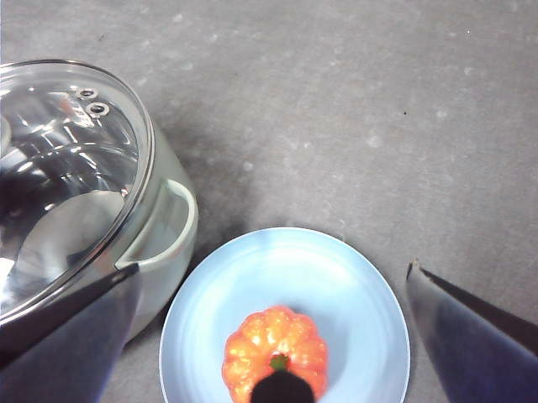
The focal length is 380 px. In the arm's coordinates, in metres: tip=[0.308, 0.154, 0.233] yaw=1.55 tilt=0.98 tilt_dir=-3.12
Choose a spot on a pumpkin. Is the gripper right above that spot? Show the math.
Pumpkin: at (274, 339)
Going straight down, the gripper lands at: (285, 367)
Error right in the image ~ -0.008 m
Error up in the image ~ 0.019 m
Image right, in the arm's axes = (cos(yaw), sin(yaw)) = (cos(1.55), sin(1.55)) = (0.021, 1.000)
Image up, in the arm's axes = (-sin(yaw), cos(yaw)) = (-1.000, 0.021)
Move = error right * image right + error up * image up = -0.008 * (0.021, 1.000) + 0.019 * (-1.000, 0.021) = (-0.019, -0.008) m
New position = tip + move = (0.308, 0.154) + (-0.019, -0.008) = (0.289, 0.146) m
Distance to move = sqrt((-0.019)**2 + (-0.008)**2) = 0.021 m
Lined up (within 0.02 m)? 0.021 >= 0.02, so no
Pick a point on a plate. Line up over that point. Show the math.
Plate: at (277, 269)
Going straight down, the gripper lands at: (285, 367)
Error right in the image ~ -0.008 m
Error up in the image ~ 0.097 m
Image right, in the arm's axes = (cos(yaw), sin(yaw)) = (cos(1.55), sin(1.55)) = (0.021, 1.000)
Image up, in the arm's axes = (-sin(yaw), cos(yaw)) = (-1.000, 0.021)
Move = error right * image right + error up * image up = -0.008 * (0.021, 1.000) + 0.097 * (-1.000, 0.021) = (-0.097, -0.006) m
New position = tip + move = (0.308, 0.154) + (-0.097, -0.006) = (0.211, 0.148) m
Distance to move = sqrt((-0.097)**2 + (-0.006)**2) = 0.097 m
Lined up to begin with (within 0.02 m)? 0.097 >= 0.02, so no
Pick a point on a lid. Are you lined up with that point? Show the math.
Lid: at (68, 167)
Going straight down, the gripper lands at: (285, 367)
Error right in the image ~ -0.215 m
Error up in the image ~ 0.188 m
Image right, in the arm's axes = (cos(yaw), sin(yaw)) = (cos(1.55), sin(1.55)) = (0.021, 1.000)
Image up, in the arm's axes = (-sin(yaw), cos(yaw)) = (-1.000, 0.021)
Move = error right * image right + error up * image up = -0.215 * (0.021, 1.000) + 0.188 * (-1.000, 0.021) = (-0.193, -0.211) m
New position = tip + move = (0.308, 0.154) + (-0.193, -0.211) = (0.115, -0.057) m
Distance to move = sqrt((-0.193)**2 + (-0.211)**2) = 0.286 m
Lined up (within 0.02 m)? 0.286 >= 0.02, so no
